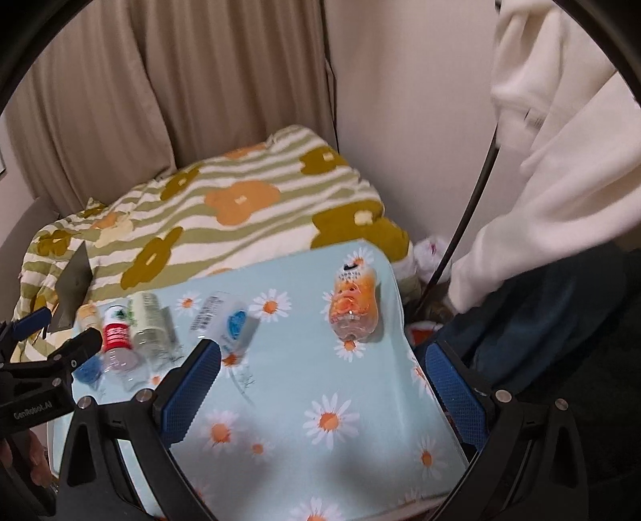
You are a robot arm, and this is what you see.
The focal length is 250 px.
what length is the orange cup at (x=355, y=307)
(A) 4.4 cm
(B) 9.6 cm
(B)
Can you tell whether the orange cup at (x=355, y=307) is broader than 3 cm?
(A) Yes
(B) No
(A)
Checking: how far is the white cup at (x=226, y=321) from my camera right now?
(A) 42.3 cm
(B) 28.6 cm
(B)
